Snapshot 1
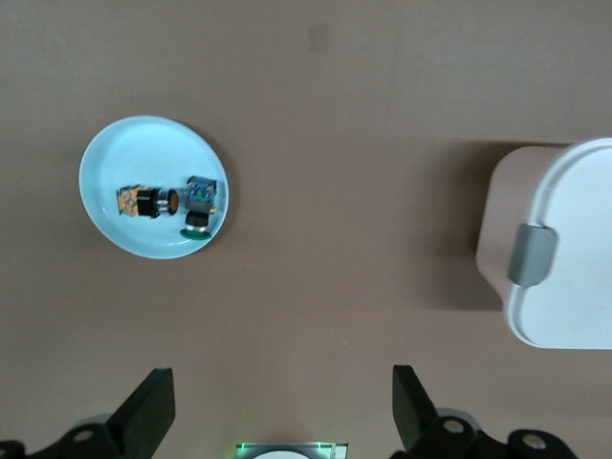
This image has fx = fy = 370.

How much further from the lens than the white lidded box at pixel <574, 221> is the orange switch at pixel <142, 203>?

3.9 inches

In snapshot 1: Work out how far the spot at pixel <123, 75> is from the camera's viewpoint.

17.3 inches

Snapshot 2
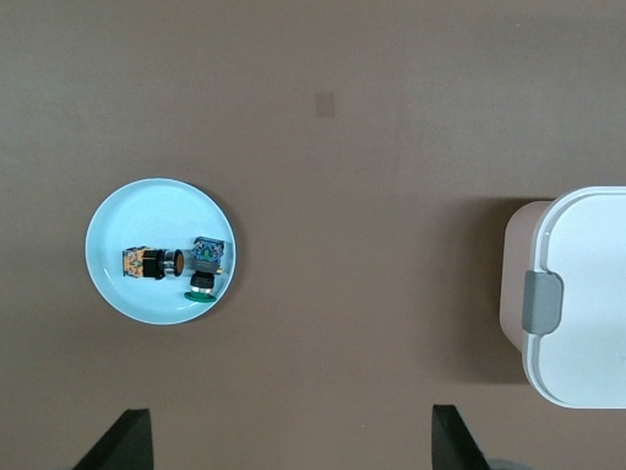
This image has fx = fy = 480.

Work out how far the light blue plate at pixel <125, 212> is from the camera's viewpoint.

23.8 inches

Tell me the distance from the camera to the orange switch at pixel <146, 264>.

22.9 inches

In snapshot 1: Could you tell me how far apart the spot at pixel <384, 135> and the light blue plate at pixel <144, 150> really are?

12.1 inches

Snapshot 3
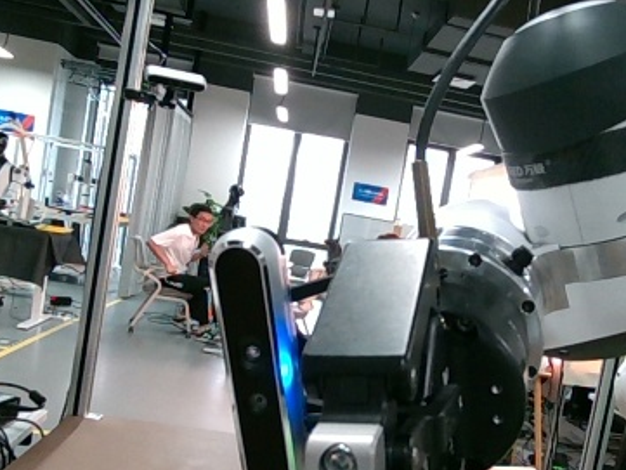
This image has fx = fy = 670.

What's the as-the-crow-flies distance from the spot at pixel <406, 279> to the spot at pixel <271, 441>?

2.4 inches

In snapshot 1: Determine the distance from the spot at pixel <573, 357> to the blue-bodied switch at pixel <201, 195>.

25.6 inches

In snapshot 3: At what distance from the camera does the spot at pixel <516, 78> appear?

11.5 inches

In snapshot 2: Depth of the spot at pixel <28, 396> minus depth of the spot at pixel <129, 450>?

19.6 inches

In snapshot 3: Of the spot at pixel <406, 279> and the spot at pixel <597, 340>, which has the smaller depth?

the spot at pixel <406, 279>

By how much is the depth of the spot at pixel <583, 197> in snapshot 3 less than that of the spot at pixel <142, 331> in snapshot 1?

10.7 inches

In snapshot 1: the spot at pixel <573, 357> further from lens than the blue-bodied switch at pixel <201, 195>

yes

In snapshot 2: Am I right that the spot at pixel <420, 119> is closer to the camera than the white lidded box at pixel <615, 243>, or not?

no

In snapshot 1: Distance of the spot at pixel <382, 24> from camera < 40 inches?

yes

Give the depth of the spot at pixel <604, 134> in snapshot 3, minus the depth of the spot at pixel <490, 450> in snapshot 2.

-15.2 inches

